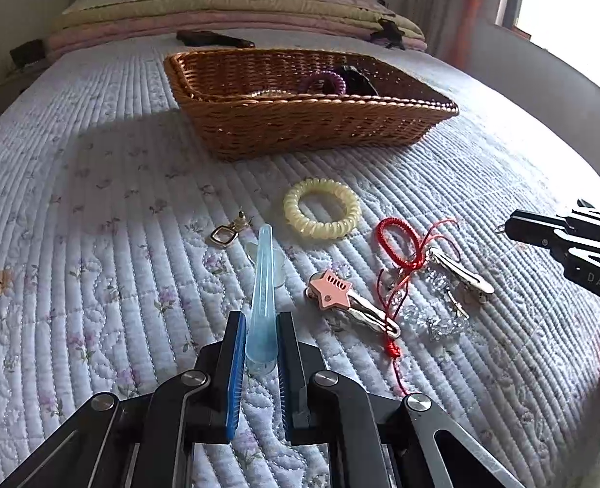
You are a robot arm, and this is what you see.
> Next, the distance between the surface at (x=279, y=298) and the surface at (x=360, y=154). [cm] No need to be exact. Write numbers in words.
eighteen centimetres
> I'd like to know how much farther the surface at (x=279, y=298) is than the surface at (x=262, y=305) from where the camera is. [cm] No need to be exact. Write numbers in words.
two centimetres
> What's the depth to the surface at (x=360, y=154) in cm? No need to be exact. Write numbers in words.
twenty-seven centimetres
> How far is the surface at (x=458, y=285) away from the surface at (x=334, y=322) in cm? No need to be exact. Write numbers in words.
ten centimetres
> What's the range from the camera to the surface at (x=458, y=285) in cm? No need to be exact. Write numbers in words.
eighteen centimetres
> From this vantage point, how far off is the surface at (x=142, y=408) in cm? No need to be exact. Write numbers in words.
six centimetres
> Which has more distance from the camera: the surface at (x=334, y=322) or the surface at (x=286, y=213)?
the surface at (x=286, y=213)
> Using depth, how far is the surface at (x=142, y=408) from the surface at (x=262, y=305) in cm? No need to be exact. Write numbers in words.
eight centimetres
